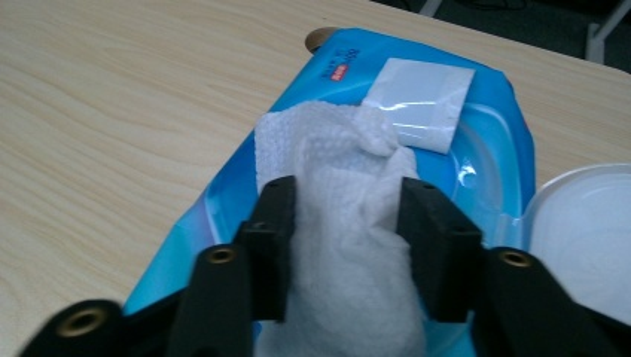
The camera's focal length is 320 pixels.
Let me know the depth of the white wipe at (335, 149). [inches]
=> Its depth is about 4.2 inches.
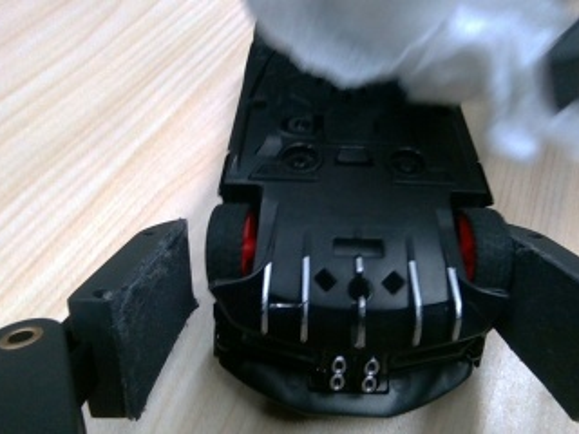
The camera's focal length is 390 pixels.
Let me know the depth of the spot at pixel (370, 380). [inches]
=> Its depth is about 3.0 inches.
